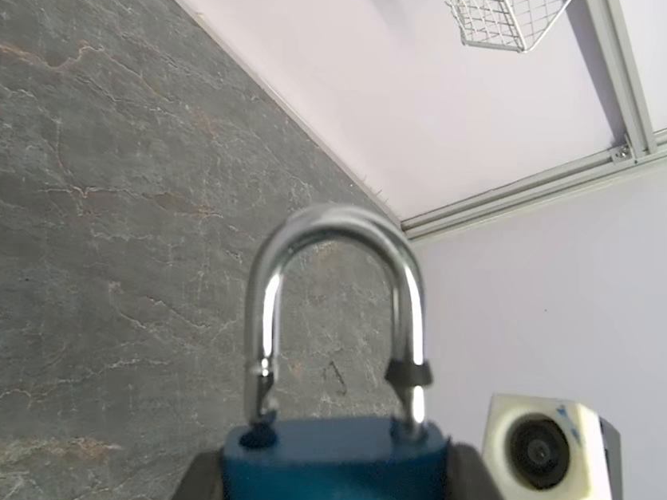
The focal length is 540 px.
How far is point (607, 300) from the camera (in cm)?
75.5
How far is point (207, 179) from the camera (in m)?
0.525
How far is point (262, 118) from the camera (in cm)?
64.7
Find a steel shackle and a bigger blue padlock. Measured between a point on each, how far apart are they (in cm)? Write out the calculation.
Steel shackle: at (321, 223), depth ≈ 9.5 cm
Bigger blue padlock: at (331, 486), depth ≈ 8.3 cm
Offset across the image ≈ 3.7 cm
Depth offset = 9.5 − 8.3 = 1.2 cm
Total distance = √(offset across the image² + depth offset²) = √(3.7² + 1.2²) = 3.9 cm
